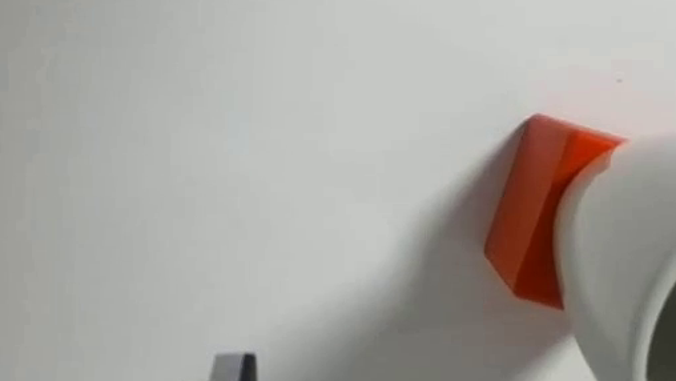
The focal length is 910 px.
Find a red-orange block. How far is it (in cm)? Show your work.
Position in the image: (562, 147)
Edge pixels: (515, 293), (575, 127)
Size in the image = √((575 − 515)² + (293 − 127)²) = 177 px
Physical size ≈ 5.0 cm
Depth = focal length × physical size ÷ size in the image = 910 × 5.0 ÷ 177 = 25.7 cm
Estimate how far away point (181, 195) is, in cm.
30.1
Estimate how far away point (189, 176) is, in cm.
30.0
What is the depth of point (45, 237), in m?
0.30
